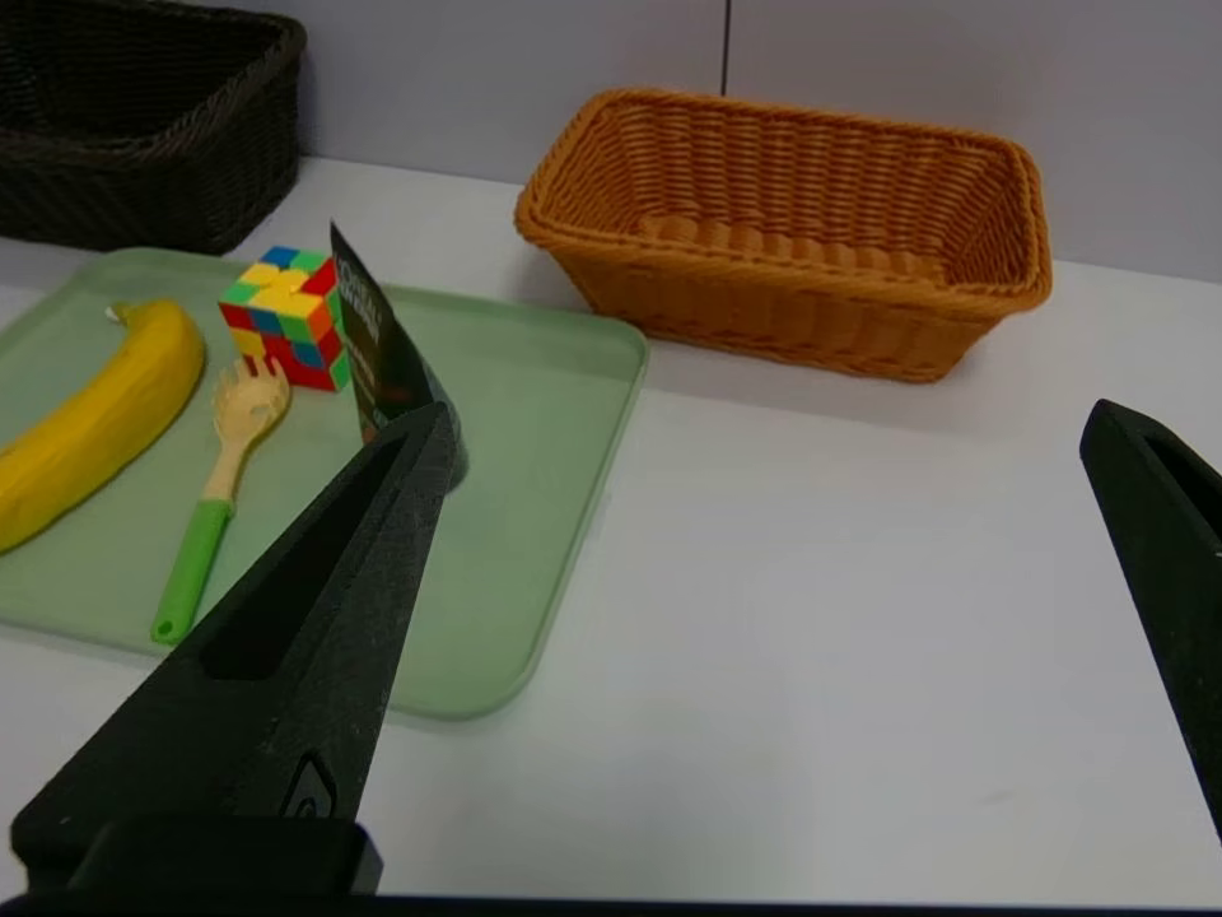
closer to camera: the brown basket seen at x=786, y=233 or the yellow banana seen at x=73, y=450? The yellow banana
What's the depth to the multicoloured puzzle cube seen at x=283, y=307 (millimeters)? 430 mm
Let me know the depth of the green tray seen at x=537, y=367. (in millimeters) 484 mm
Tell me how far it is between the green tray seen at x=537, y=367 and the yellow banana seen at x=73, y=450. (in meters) 0.23 m
